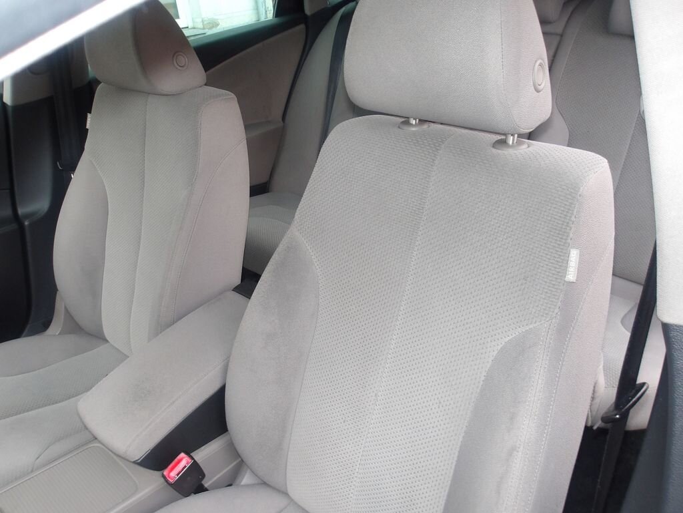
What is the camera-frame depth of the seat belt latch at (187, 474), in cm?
88.2
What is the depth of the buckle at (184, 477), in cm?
88.2
